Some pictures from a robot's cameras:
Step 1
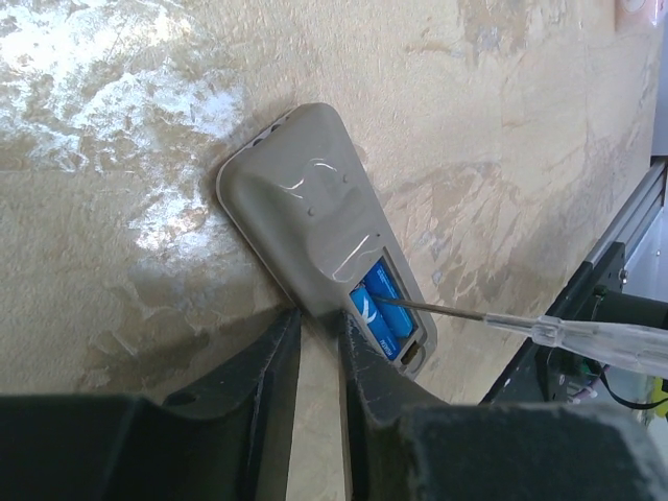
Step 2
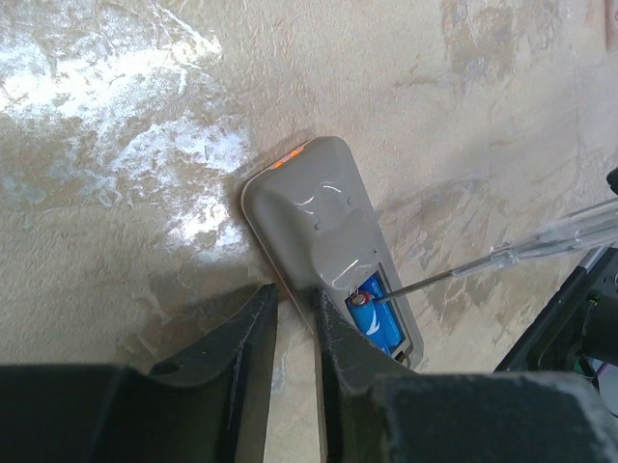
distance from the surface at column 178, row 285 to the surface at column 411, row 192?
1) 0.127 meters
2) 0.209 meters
1)
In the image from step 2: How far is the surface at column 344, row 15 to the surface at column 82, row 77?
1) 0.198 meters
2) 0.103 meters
2)
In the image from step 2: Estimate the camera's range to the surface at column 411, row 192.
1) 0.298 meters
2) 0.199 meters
2)
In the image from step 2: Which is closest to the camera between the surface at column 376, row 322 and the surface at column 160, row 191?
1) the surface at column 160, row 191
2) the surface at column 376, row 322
1)
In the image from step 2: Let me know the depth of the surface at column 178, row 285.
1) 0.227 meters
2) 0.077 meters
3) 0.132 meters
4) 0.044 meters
3)
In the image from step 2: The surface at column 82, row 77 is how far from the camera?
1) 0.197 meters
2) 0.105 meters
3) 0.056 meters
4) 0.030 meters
2)
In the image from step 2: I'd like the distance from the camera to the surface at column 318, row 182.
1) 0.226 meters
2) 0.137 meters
2)
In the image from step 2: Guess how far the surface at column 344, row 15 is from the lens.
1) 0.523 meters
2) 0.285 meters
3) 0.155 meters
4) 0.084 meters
3)
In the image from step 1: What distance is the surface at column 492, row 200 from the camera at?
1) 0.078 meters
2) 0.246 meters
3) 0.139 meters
2)
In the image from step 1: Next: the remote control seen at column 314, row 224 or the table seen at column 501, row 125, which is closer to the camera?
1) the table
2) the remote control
2)
